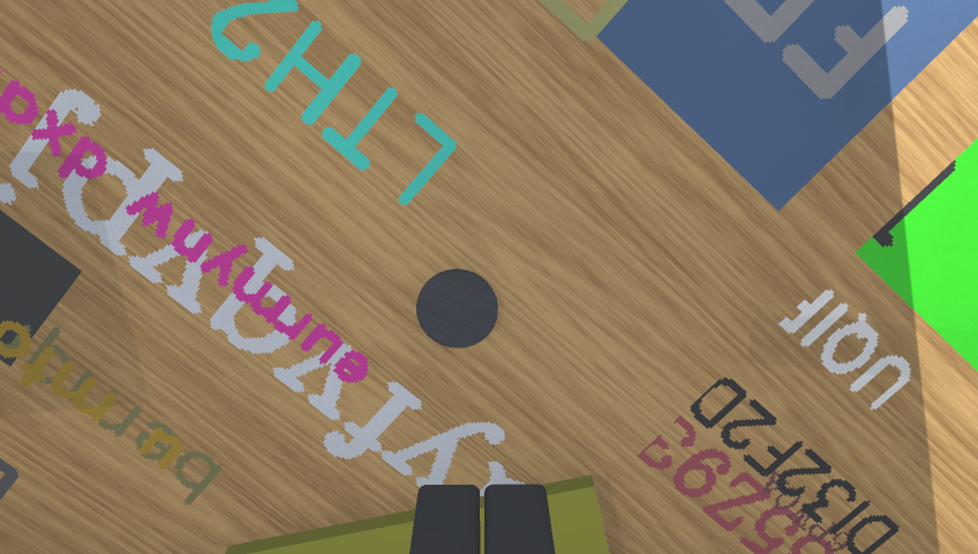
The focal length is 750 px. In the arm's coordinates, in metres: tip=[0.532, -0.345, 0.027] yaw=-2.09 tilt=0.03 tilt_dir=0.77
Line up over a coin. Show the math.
Coin: at (457, 308)
Going straight down, the gripper lands at: (491, 317)
Offset right in the picture ≈ -0.009 m
Offset up in the picture ≈ 0.002 m
Picture right, in the arm's axes = (cos(yaw), sin(yaw)) = (cos(-2.09), sin(-2.09)) = (-0.496, -0.868)
Picture up, in the arm's axes = (-sin(yaw), cos(yaw)) = (0.868, -0.496)
Move = offset right · picture right + offset up · picture up = -0.009 · (-0.496, -0.868) + 0.002 · (0.868, -0.496) = (0.006, 0.007) m
Goal = tip + move = (0.532, -0.345) + (0.006, 0.007) = (0.538, -0.338) m
Distance to move = √(0.006² + 0.007²) = 0.009 m
Lined up to begin with (within 0.02 m)? 0.009 < 0.02, so yes
